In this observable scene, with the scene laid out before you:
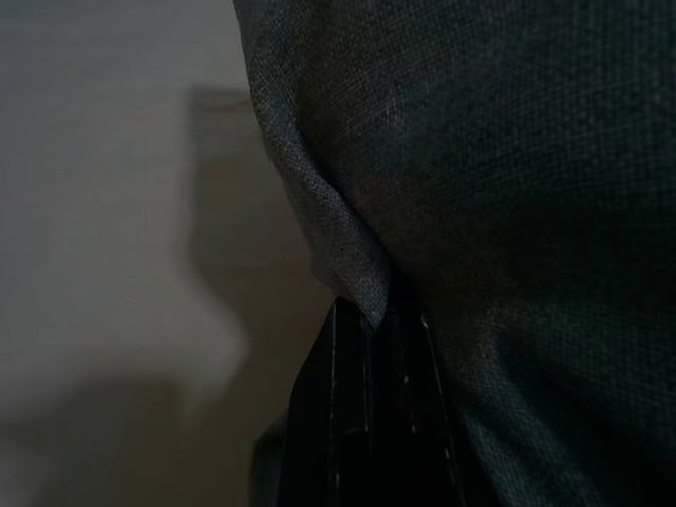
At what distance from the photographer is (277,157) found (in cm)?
8.5

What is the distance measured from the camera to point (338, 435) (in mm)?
62

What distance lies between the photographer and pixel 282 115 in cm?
8.2

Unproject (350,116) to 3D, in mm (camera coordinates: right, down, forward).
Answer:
(2, -23, 73)

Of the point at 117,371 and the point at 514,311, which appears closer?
the point at 514,311

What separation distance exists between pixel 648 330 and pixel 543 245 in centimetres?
1.7

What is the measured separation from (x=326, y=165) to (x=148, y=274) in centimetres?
15.1

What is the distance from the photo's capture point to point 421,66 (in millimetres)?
64

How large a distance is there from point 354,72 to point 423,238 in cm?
3.0

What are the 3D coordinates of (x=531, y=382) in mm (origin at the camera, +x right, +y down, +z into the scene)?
(31, 21, 68)

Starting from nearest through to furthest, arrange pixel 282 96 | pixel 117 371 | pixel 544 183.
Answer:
1. pixel 544 183
2. pixel 282 96
3. pixel 117 371

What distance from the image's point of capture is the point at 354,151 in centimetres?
7.5

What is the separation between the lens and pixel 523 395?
6.8 centimetres

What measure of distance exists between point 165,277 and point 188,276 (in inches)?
0.42

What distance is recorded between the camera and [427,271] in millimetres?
79

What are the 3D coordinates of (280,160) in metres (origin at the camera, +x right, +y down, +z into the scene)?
(-0.012, -0.018, 0.084)

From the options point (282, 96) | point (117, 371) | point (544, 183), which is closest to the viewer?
point (544, 183)

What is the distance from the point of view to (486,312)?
0.234 feet

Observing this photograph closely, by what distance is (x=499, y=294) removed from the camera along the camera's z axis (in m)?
0.07

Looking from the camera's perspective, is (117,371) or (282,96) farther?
(117,371)
